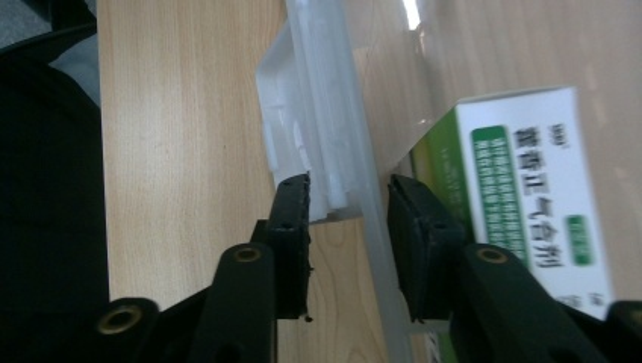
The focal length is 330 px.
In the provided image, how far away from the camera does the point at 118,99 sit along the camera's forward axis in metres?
0.197

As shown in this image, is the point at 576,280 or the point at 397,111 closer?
the point at 576,280

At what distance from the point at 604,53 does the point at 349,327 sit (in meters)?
0.195

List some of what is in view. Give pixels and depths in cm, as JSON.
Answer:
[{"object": "green-and-white carton", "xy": [523, 204], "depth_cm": 7.5}]

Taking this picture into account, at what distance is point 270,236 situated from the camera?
7.3 cm

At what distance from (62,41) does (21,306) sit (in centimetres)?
25.2

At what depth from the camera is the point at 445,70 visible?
178 millimetres

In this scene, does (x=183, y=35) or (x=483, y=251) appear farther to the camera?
(x=183, y=35)

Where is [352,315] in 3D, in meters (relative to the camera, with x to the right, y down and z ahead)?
(0.017, 0.069, 0.170)

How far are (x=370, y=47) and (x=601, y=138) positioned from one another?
128 mm

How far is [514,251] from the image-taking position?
0.075 meters

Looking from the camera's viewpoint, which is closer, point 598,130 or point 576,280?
point 576,280

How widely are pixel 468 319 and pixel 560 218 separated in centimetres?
3.5

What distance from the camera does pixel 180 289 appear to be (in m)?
0.181

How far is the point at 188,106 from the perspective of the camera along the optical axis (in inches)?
7.55

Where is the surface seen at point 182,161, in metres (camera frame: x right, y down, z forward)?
(-0.079, -0.012, 0.189)

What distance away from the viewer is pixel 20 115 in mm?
253

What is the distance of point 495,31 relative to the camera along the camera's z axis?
177mm
